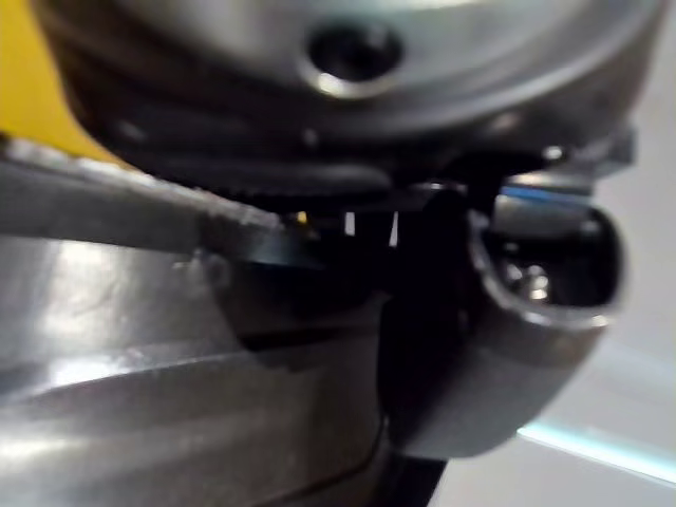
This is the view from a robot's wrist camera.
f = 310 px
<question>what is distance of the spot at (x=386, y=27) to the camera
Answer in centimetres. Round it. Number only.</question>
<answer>4</answer>
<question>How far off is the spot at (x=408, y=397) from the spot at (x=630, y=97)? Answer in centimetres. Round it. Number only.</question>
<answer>6</answer>
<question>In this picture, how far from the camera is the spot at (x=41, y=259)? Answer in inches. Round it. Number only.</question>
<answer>3</answer>
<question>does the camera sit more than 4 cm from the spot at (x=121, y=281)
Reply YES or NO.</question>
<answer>YES.</answer>
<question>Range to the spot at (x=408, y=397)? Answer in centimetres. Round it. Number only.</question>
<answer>7</answer>
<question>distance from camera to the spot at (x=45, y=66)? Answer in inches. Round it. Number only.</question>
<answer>4</answer>
